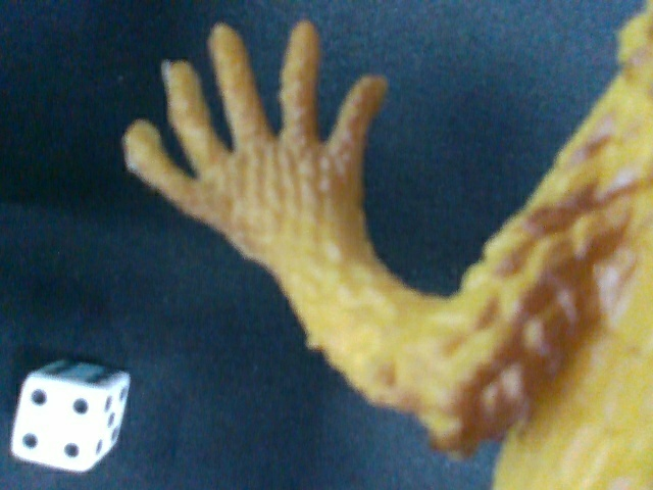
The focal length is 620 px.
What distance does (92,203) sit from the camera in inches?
5.33

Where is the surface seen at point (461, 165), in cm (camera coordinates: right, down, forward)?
(2.9, -1.7, 13.3)

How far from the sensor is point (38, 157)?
135mm

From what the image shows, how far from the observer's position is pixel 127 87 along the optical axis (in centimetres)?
13.5

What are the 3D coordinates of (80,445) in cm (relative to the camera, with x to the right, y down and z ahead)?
(-4.7, 3.8, 12.0)

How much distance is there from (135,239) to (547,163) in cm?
9.0

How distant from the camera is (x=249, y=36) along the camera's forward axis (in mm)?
134

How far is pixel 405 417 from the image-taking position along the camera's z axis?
0.440ft

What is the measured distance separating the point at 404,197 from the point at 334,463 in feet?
0.195

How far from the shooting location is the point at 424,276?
0.440 feet

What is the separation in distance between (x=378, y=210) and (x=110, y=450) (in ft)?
0.256

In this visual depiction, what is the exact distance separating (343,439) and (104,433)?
4.9cm

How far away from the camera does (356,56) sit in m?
0.134

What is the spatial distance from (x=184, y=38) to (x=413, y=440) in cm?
10.0

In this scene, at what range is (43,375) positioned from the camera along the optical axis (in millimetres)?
122

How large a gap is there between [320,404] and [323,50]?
3.01 inches

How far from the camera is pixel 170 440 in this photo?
0.135 metres

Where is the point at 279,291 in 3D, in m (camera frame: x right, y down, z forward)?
(-0.011, 0.010, 0.135)
